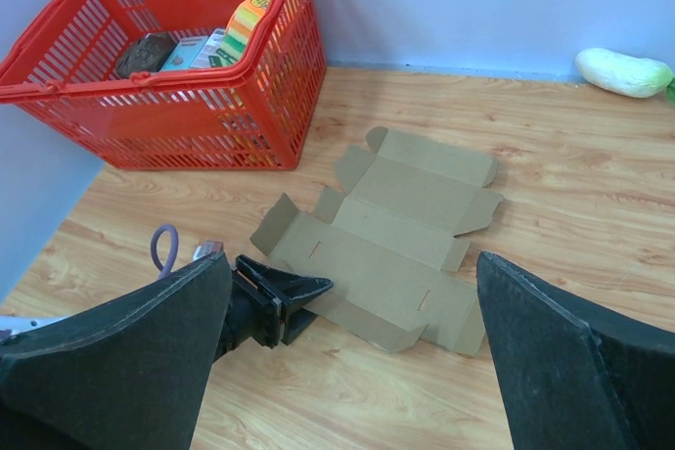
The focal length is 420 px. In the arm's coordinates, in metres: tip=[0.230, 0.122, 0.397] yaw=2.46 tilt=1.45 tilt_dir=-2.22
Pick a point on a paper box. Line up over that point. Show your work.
Paper box: at (394, 246)
Where the gripper would land: (433, 410)
Error right in the image ≈ -0.033 m
Error up in the image ≈ 0.210 m
Image right, in the arm's axes = (cos(yaw), sin(yaw)) = (cos(2.46), sin(2.46)) = (-0.777, 0.630)
Image up, in the arm's axes = (-sin(yaw), cos(yaw)) = (-0.630, -0.777)
Move = error right × image right + error up × image up = -0.033 × (-0.777, 0.630) + 0.210 × (-0.630, -0.777) = (-0.107, -0.184) m
New position = tip + move = (0.230, 0.122) + (-0.107, -0.184) = (0.123, -0.062) m
Distance to move = √((-0.107)² + (-0.184)²) = 0.213 m
Lined up to begin with (within 0.02 m)? 0.213 ≥ 0.02, so no
